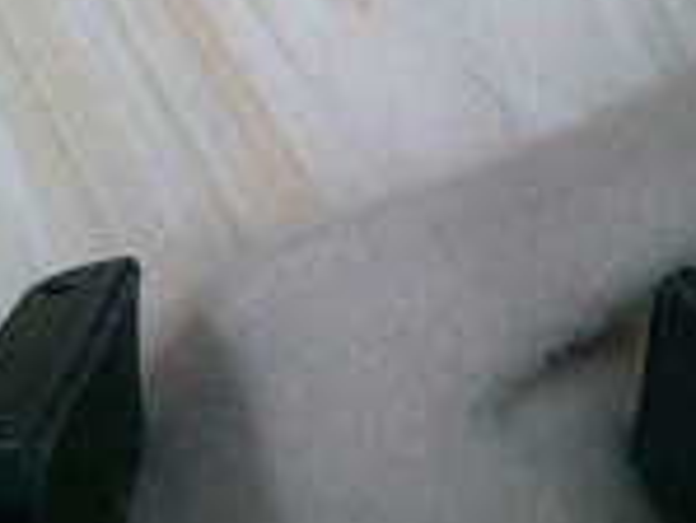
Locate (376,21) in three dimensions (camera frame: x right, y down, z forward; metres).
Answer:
(0.003, -0.031, 0.132)

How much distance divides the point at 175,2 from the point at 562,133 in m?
0.053

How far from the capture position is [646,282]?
9.9cm

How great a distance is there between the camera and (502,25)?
133mm

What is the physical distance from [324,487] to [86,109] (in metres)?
0.061

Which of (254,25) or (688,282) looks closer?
(688,282)

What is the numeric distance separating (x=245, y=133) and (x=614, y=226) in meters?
0.051

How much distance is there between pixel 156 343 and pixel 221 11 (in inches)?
1.72

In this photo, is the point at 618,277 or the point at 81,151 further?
the point at 81,151

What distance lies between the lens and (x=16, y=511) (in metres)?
0.066

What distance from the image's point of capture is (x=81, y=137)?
128 millimetres

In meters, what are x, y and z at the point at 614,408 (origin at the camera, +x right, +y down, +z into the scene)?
(0.026, 0.014, 0.101)

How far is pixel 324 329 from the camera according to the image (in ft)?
0.323

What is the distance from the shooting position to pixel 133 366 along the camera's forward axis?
0.095 m

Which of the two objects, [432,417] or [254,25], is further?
[254,25]

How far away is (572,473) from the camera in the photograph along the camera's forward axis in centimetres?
9.8

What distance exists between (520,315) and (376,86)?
0.045 m

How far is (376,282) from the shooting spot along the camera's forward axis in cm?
9.9

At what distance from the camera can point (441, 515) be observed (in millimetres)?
95

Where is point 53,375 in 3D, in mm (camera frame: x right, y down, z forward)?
(-22, 9, 75)

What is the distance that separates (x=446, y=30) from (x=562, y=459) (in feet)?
0.197
